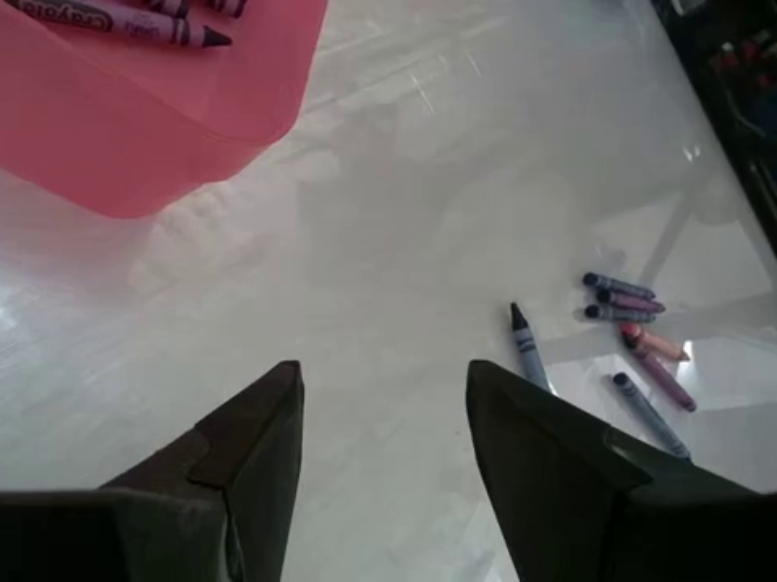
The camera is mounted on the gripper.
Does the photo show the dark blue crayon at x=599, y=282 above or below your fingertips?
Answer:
above
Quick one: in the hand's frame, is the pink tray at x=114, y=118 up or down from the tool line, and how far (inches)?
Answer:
up by 2.1 inches
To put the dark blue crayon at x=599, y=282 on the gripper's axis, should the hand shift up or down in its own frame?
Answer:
down
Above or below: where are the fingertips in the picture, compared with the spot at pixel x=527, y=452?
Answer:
above
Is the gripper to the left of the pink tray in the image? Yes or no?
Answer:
no
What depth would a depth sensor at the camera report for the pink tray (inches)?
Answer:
4.3 inches
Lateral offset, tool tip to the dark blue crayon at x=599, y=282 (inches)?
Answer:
right by 6.0 inches
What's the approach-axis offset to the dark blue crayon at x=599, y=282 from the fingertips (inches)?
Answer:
8.3 inches
